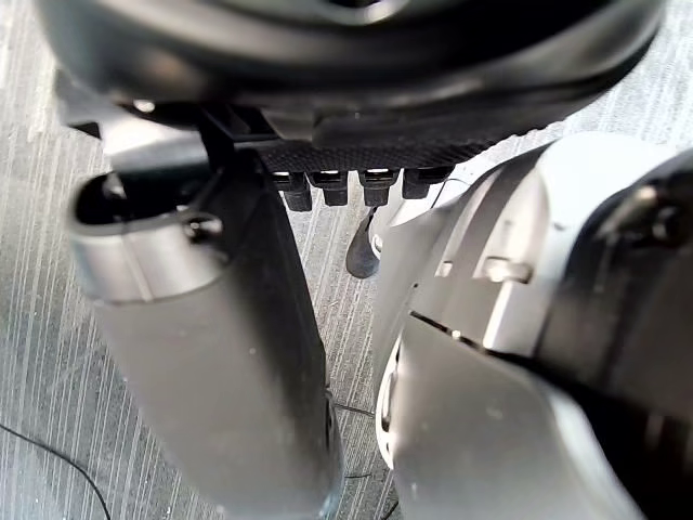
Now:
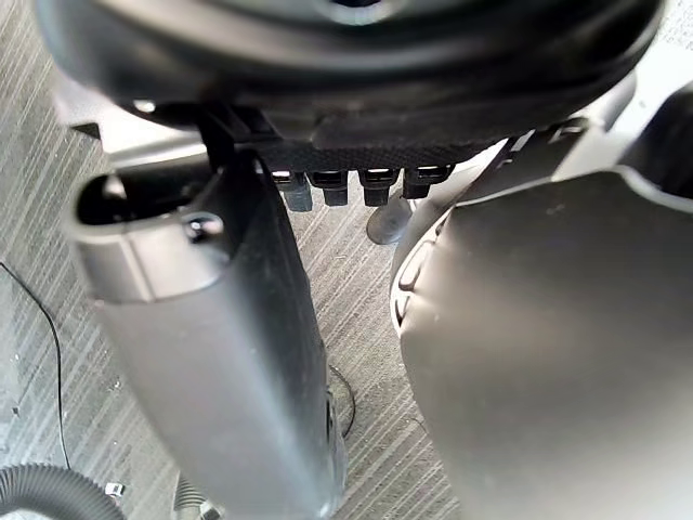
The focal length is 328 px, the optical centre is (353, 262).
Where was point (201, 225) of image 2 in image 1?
on the gripper
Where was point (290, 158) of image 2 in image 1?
on the gripper
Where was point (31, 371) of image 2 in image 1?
out of view
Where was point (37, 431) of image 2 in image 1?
out of view
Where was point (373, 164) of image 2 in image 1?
on the gripper
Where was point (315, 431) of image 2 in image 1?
on the gripper
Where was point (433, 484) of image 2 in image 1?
hidden
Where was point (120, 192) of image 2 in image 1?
on the gripper
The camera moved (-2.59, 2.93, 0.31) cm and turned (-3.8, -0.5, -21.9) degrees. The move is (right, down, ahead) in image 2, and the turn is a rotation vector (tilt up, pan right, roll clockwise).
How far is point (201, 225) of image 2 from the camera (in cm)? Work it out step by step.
Same point in image 1: it moves with the camera, so can't triangulate
Depth by eye: about 4.3 cm
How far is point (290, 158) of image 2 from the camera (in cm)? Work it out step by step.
Same point in image 1: it moves with the camera, so can't triangulate
Depth by eye: about 8.0 cm
